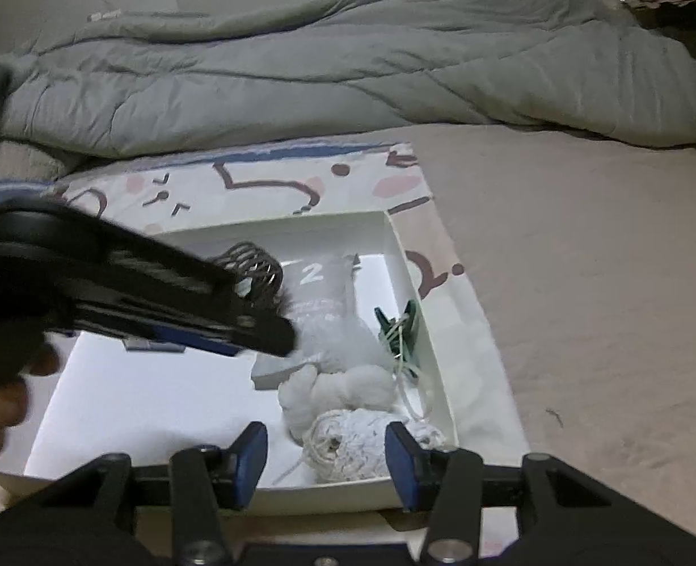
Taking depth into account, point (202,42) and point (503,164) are 30.0 in apart.
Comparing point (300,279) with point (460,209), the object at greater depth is point (460,209).
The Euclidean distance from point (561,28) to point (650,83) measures 11.1 in.
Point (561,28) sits 33.2 in from the camera.
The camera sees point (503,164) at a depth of 24.5 in.
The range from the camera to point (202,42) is 34.4 in.
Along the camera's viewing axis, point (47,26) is 37.3 in out.
